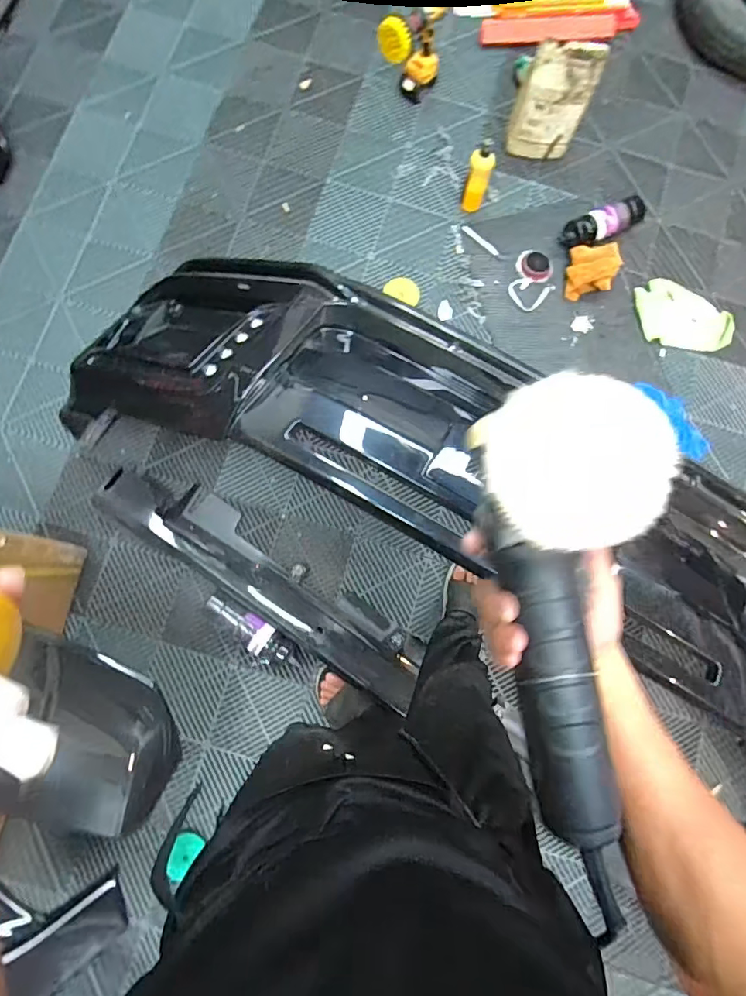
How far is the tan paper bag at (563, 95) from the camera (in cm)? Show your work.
Edge pixels: (577, 42), (525, 159)
Real size ≈ 35.1 cm
Size in the image = sqrt((577 - 525)^2 + (159 - 42)^2) = 128 px
Focal length ≈ 510 px
Distance = focal length * real size / size in the image = 510 * 35.1 / 128 = 139.9 cm
